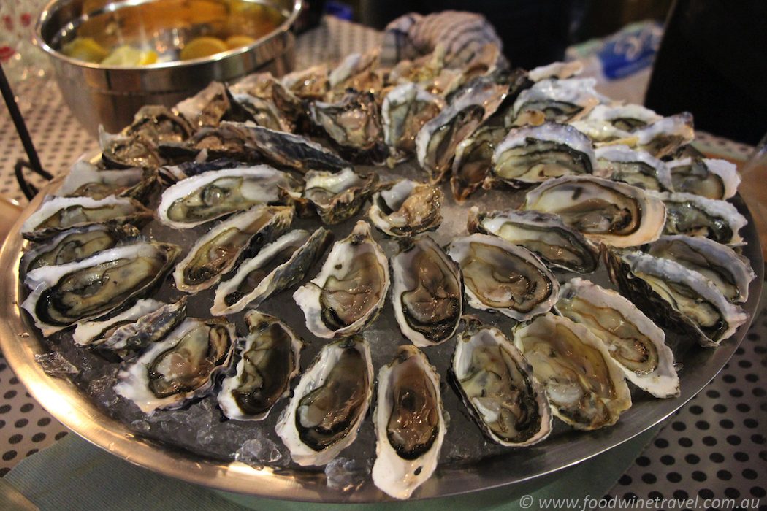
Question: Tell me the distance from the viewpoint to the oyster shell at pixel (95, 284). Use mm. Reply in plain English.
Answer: Looks like 557 millimeters.

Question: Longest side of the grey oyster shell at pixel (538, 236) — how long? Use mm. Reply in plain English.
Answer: I'd guess 92 millimeters.

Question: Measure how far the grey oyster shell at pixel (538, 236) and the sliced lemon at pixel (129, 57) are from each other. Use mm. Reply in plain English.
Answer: Just about 448 millimeters.

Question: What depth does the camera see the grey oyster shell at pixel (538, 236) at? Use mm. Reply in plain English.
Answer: Its depth is about 569 millimeters.

